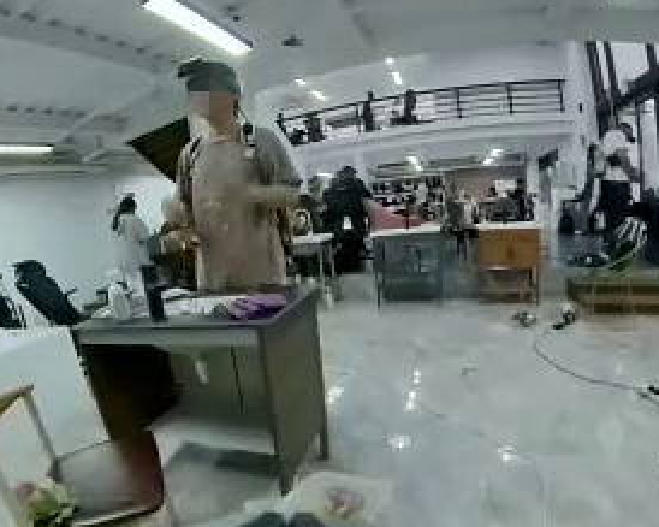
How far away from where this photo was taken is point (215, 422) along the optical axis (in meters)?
1.403

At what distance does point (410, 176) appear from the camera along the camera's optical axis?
517.5 centimetres

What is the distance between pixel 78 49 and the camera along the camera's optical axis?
2.483 meters

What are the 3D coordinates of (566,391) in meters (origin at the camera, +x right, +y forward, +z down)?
(1.333, 1.764, 0.651)

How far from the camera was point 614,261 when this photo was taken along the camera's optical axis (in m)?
2.575

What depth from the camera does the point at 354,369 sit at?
236.2 cm

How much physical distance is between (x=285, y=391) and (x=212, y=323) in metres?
0.296

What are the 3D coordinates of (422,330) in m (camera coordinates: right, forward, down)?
(0.795, 3.023, 0.557)

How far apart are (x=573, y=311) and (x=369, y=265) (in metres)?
2.612

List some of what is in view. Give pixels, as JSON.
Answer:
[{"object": "tea bag", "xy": [333, 496]}]

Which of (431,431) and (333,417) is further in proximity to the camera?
(333,417)

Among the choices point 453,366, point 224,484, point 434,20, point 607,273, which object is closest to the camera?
point 224,484

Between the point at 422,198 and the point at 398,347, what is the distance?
3013mm

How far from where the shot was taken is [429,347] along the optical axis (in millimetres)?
2629

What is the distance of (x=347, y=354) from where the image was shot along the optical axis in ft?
8.705

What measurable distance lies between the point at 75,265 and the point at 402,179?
4912mm

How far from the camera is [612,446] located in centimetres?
124.5

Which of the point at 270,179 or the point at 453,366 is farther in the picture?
the point at 453,366
